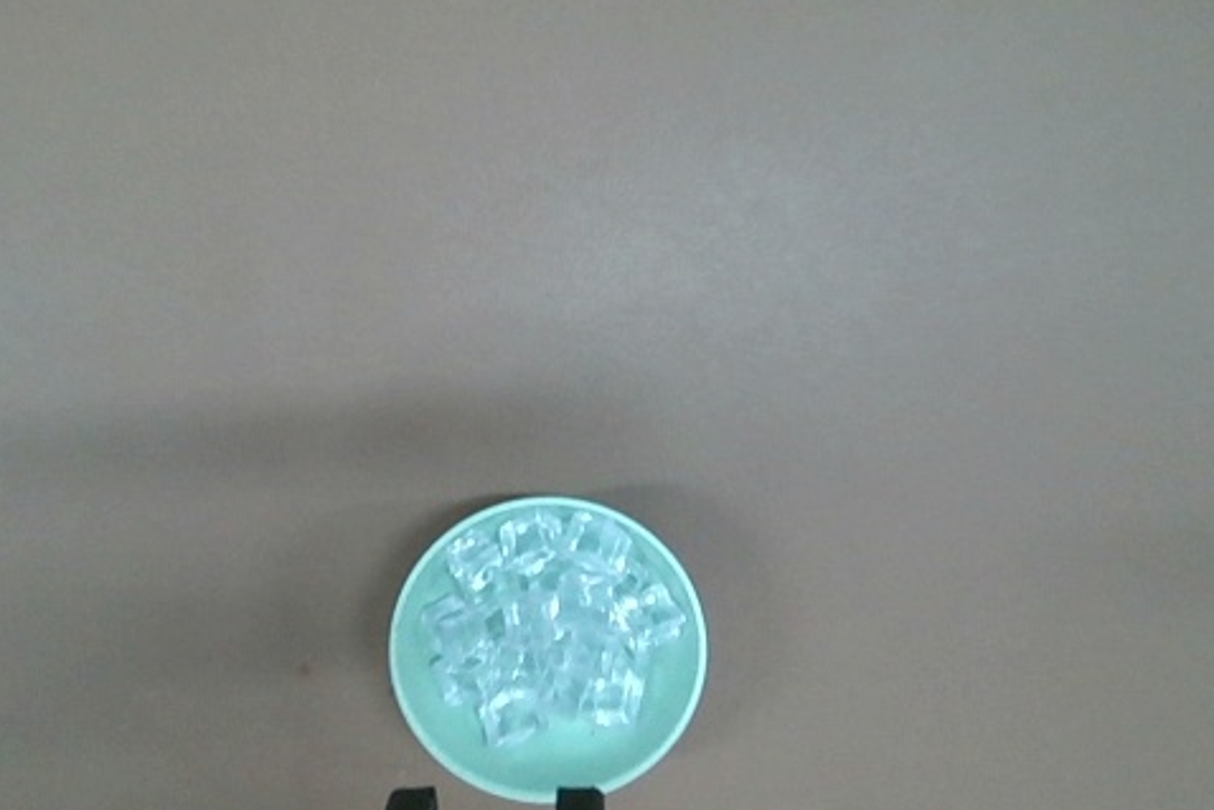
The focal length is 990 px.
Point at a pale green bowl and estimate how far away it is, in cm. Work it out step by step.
Location: (567, 757)
Opposite edges: (389, 650), (707, 650)
Apparent size = 707 − 389 = 318 px
True size ≈ 13.5 cm
Distance = focal length × true size ÷ apparent size = 990 × 13.5 ÷ 318 = 42.0 cm
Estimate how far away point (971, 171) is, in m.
0.428
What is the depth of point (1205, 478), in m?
0.449
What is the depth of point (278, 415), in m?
0.445
